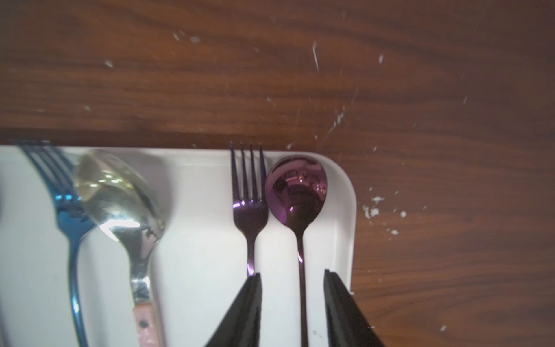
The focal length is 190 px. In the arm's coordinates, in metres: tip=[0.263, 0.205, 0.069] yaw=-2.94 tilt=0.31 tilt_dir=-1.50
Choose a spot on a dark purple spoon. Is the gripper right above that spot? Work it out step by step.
Dark purple spoon: pixel (297, 181)
Going straight down, the gripper lands at: (283, 238)
Gap right in the picture ≈ 0.008 m
Gap up in the picture ≈ 0.042 m
Picture right, in the arm's axes = (cos(yaw), sin(yaw)) = (cos(-2.94), sin(-2.94)) = (-0.980, -0.200)
Picture up, in the arm's axes = (-sin(yaw), cos(yaw)) = (0.200, -0.980)
Move = gap right × picture right + gap up × picture up = 0.008 × (-0.980, -0.200) + 0.042 × (0.200, -0.980) = (0.001, -0.043) m
Goal = tip + move = (0.263, 0.205) + (0.001, -0.043) = (0.264, 0.162) m
Length of the move = √(0.001² + (-0.043)²) = 0.043 m
Lined up (within 0.02 m)? 0.043 ≥ 0.02, so no
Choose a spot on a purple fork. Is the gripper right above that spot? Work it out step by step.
Purple fork: pixel (249, 206)
Going straight down, the gripper lands at: (283, 238)
Gap right in the picture ≈ -0.024 m
Gap up in the picture ≈ 0.024 m
Picture right, in the arm's axes = (cos(yaw), sin(yaw)) = (cos(-2.94), sin(-2.94)) = (-0.980, -0.200)
Picture up, in the arm's axes = (-sin(yaw), cos(yaw)) = (0.200, -0.980)
Move = gap right × picture right + gap up × picture up = -0.024 × (-0.980, -0.200) + 0.024 × (0.200, -0.980) = (0.028, -0.019) m
Goal = tip + move = (0.263, 0.205) + (0.028, -0.019) = (0.291, 0.186) m
Length of the move = √(0.028² + (-0.019)²) = 0.034 m
Lined up (within 0.02 m)? 0.034 ≥ 0.02, so no
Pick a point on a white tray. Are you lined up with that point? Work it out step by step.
White tray: pixel (199, 256)
Going straight down, the gripper lands at: (283, 238)
Gap right in the picture ≈ -0.061 m
Gap up in the picture ≈ -0.012 m
Picture right, in the arm's axes = (cos(yaw), sin(yaw)) = (cos(-2.94), sin(-2.94)) = (-0.980, -0.200)
Picture up, in the arm's axes = (-sin(yaw), cos(yaw)) = (0.200, -0.980)
Move = gap right × picture right + gap up × picture up = -0.061 × (-0.980, -0.200) + (-0.012) × (0.200, -0.980) = (0.057, 0.024) m
Goal = tip + move = (0.263, 0.205) + (0.057, 0.024) = (0.320, 0.229) m
Length of the move = √(0.057² + 0.024²) = 0.062 m
Lined up (within 0.02 m)? 0.062 ≥ 0.02, so no
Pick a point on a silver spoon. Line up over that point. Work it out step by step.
Silver spoon: pixel (120, 204)
Going straight down, the gripper lands at: (283, 238)
Gap right in the picture ≈ -0.098 m
Gap up in the picture ≈ 0.029 m
Picture right, in the arm's axes = (cos(yaw), sin(yaw)) = (cos(-2.94), sin(-2.94)) = (-0.980, -0.200)
Picture up, in the arm's axes = (-sin(yaw), cos(yaw)) = (0.200, -0.980)
Move = gap right × picture right + gap up × picture up = -0.098 × (-0.980, -0.200) + 0.029 × (0.200, -0.980) = (0.102, -0.009) m
Goal = tip + move = (0.263, 0.205) + (0.102, -0.009) = (0.365, 0.196) m
Length of the move = √(0.102² + (-0.009)²) = 0.102 m
Lined up to begin with (within 0.02 m)? 0.102 ≥ 0.02, so no
